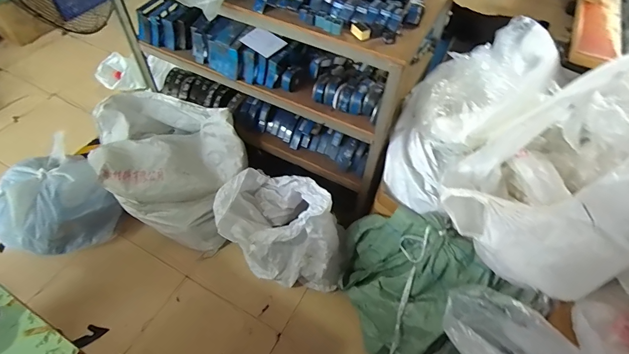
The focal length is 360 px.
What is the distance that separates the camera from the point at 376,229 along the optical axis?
1.241 meters

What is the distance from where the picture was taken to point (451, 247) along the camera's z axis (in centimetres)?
107.3

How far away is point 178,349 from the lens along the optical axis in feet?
4.639

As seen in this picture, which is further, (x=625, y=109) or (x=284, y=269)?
(x=284, y=269)

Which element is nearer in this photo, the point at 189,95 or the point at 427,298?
the point at 427,298

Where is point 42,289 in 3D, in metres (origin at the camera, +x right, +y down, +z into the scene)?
(-1.052, 0.436, 1.391)

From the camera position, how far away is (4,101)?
5.723 feet

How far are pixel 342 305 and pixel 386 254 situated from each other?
1.516 feet

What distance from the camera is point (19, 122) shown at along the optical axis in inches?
66.96

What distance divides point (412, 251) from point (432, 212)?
152 mm

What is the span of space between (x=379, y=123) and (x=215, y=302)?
39.09 inches

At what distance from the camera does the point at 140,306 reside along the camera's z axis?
144.0 cm

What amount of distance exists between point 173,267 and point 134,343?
310mm

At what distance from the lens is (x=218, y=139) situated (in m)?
1.414

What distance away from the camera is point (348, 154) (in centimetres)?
140.9

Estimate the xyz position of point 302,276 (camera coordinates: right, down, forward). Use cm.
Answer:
(-5.0, 41.4, 149.9)

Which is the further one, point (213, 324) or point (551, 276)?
point (213, 324)

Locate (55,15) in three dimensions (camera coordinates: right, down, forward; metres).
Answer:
(-1.239, -0.771, 1.722)

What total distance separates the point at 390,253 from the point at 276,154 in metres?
0.667

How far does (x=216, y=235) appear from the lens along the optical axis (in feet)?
5.142

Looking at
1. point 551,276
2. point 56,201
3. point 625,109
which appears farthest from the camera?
point 56,201

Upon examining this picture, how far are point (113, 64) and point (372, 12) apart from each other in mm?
1631

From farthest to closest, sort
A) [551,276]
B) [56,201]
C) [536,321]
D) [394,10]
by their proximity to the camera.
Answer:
1. [56,201]
2. [394,10]
3. [551,276]
4. [536,321]
